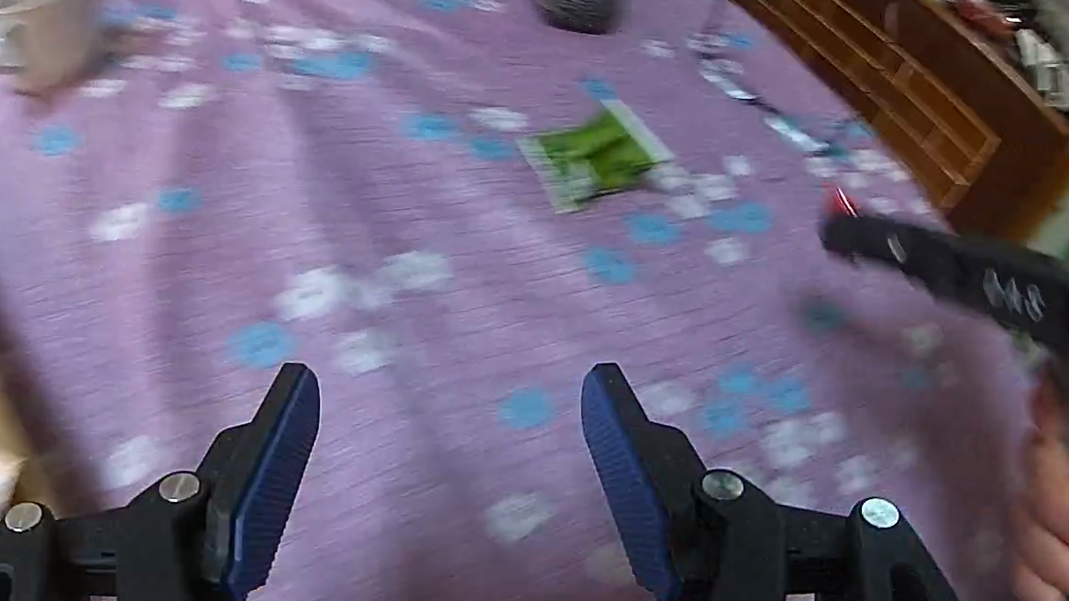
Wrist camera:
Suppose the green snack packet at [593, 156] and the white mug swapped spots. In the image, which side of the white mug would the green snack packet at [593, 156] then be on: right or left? Left.
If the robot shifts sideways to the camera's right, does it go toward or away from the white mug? Away from.
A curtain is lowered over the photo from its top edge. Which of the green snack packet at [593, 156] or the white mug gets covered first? The white mug.
